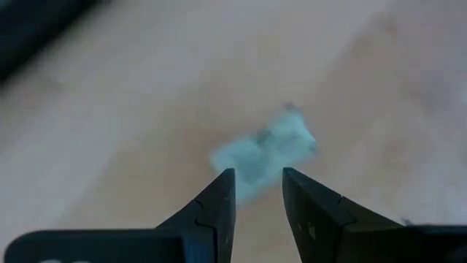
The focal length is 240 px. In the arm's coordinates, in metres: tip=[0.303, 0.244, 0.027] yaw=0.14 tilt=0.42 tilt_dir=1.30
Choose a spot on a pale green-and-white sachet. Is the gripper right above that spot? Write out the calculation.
Pale green-and-white sachet: pixel (266, 149)
Where the gripper would land: (246, 169)
Error right in the picture ≈ 0.012 m
Error up in the picture ≈ 0.011 m
Picture right, in the arm's axes = (cos(yaw), sin(yaw)) = (cos(0.14), sin(0.14)) = (0.990, 0.140)
Picture up, in the arm's axes = (-sin(yaw), cos(yaw)) = (-0.140, 0.990)
Move = error right × picture right + error up × picture up = 0.012 × (0.990, 0.140) + 0.011 × (-0.140, 0.990) = (0.010, 0.013) m
Target = tip + move = (0.303, 0.244) + (0.010, 0.013) = (0.313, 0.257) m
Distance to move = √(0.010² + 0.013²) = 0.016 m
Lined up (within 0.02 m)? 0.016 < 0.02, so yes
